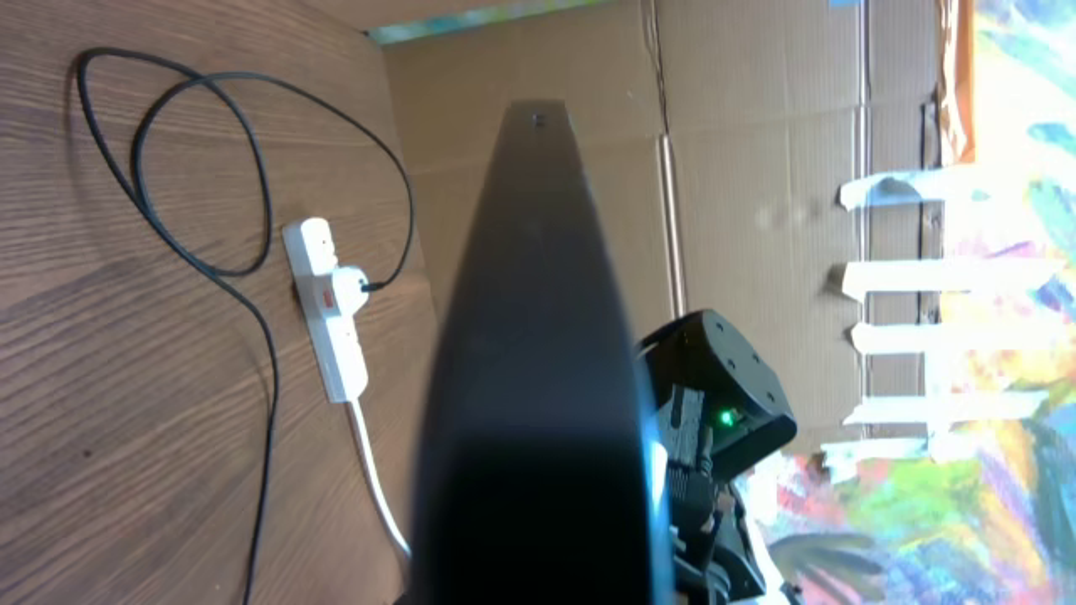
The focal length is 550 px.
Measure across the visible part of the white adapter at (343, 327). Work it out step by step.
True size: about 20.4 cm
Opposite edges: (313, 219), (362, 392)
Size in the image = sqrt((362 - 313)^2 + (392 - 219)^2) = 180 px
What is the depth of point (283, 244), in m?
0.566
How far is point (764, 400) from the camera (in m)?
0.232
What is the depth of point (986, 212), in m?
0.857
